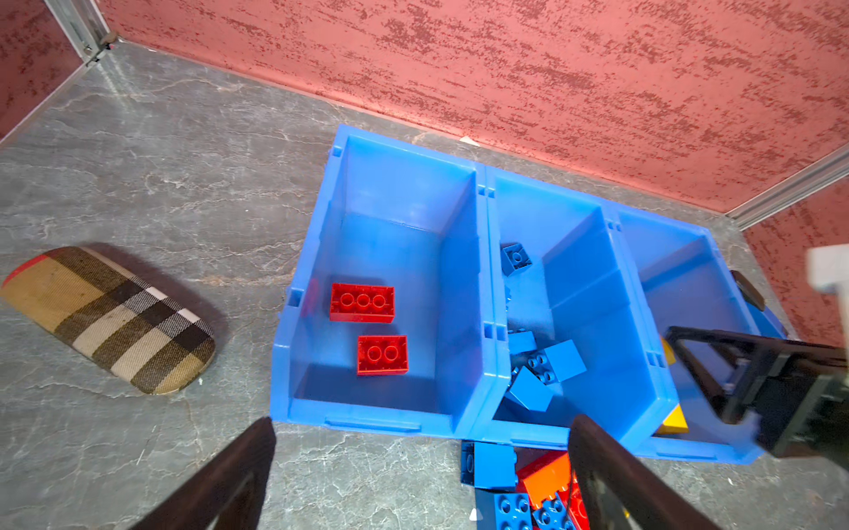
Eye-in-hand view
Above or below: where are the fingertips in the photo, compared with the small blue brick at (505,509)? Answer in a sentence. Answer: The fingertips appear above the small blue brick at (505,509) in the photo.
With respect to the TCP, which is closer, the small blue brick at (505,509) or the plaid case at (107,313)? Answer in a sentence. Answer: Of the two candidates, the small blue brick at (505,509) and the plaid case, the one nearest the TCP is the small blue brick.
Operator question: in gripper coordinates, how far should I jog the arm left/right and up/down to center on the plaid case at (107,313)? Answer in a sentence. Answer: In the gripper's frame, pointing the fingers straight at the plaid case at (107,313) calls for a shift of 24.4 cm to the left and 5.0 cm down.
